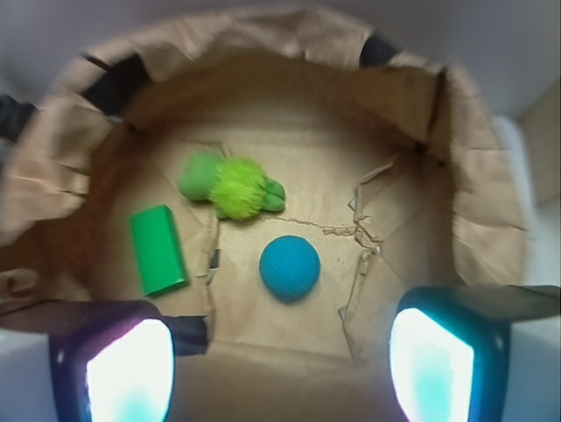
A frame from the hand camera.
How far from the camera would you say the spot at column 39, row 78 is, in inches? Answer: 10.2 inches or so.
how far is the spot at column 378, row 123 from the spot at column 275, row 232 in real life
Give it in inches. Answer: Looks like 4.6 inches.
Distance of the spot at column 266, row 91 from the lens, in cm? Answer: I'd say 22.9 centimeters.
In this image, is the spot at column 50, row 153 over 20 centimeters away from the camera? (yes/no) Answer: No.
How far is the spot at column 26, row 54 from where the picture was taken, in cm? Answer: Roughly 23.2 centimeters from the viewpoint.
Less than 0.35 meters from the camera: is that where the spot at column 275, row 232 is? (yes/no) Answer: Yes.
